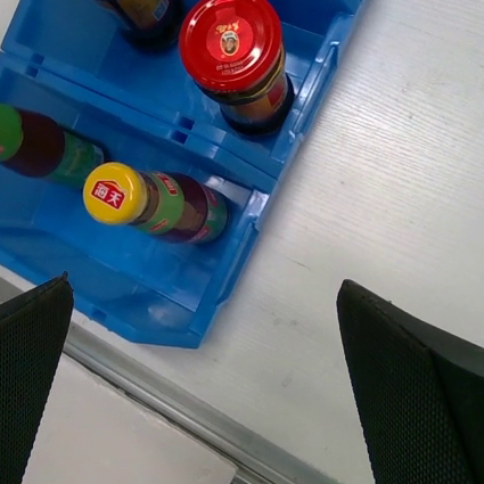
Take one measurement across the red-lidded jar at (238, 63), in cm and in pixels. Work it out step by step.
Actual span ≈ 6.0 cm
Edge pixels: (204, 91), (281, 31)
Apparent span = √((281 − 204)² + (91 − 31)²) = 98 px
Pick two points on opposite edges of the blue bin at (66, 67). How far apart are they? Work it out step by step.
Actual span ≈ 24.5 cm
Edge pixels: (7, 33), (288, 163)
Apparent span = √((288 − 7)² + (163 − 33)²) = 310 px
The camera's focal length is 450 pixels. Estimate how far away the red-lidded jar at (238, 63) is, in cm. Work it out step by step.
Distance from the camera = focal length × actual span ÷ apparent span = 450 × 6.0 ÷ 98 = 27.6 cm
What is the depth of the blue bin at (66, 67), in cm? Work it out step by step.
Distance from the camera = focal length × actual span ÷ apparent span = 450 × 24.5 ÷ 310 = 35.6 cm
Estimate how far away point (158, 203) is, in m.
0.26
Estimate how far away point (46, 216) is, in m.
0.46
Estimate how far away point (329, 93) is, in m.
0.40
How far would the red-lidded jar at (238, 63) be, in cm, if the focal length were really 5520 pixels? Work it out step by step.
Distance from the camera = focal length × actual span ÷ apparent span = 5520 × 6.0 ÷ 98 = 338.0 cm
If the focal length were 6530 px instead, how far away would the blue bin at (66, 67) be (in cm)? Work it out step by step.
Distance from the camera = focal length × actual span ÷ apparent span = 6530 × 24.5 ÷ 310 = 516.1 cm
